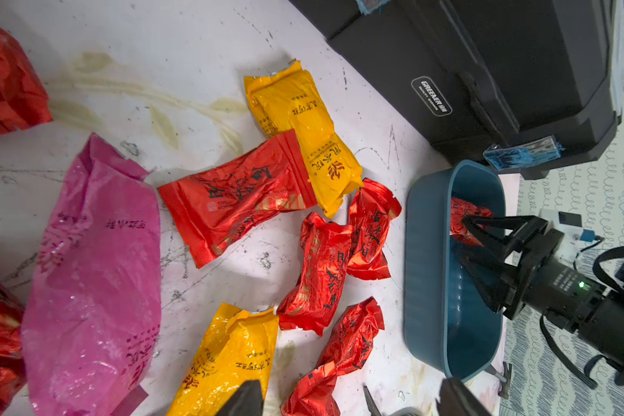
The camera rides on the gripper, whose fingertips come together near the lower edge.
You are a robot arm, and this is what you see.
For alignment with the outermost red packet at 311,411, is a rightward move of the end effector required? -> Nope
How distant is the black toolbox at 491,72 from the gripper fingertips? Roughly is fine. Tell me briefly. -> Looks like 266 millimetres.
In the image seen by the wrist camera, must the arm shift upward or downward to aim at the outermost red packet at 311,411? Answer in a sentence. -> The gripper should go down.
